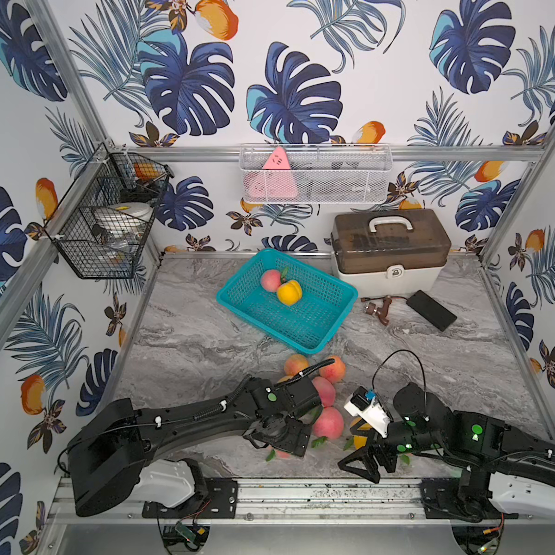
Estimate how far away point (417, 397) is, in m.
0.57
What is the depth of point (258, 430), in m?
0.57
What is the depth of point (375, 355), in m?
0.99
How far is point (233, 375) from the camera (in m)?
0.95
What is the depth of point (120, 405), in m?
0.46
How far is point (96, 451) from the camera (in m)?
0.45
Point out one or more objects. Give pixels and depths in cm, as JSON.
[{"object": "pink peach", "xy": [270, 280], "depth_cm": 108.6}, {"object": "yellow red peach", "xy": [290, 292], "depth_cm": 105.3}, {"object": "aluminium front rail", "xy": [260, 502], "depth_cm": 76.9}, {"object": "brown lidded storage box", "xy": [399, 254], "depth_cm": 99.4}, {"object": "black phone", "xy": [441, 318], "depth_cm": 106.3}, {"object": "small brown tool", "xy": [371, 309], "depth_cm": 105.6}]
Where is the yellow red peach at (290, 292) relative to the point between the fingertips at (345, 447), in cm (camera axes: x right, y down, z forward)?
-12.5, -31.5, 35.1
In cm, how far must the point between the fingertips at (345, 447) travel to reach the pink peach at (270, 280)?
55.6
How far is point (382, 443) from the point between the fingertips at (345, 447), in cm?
10.7
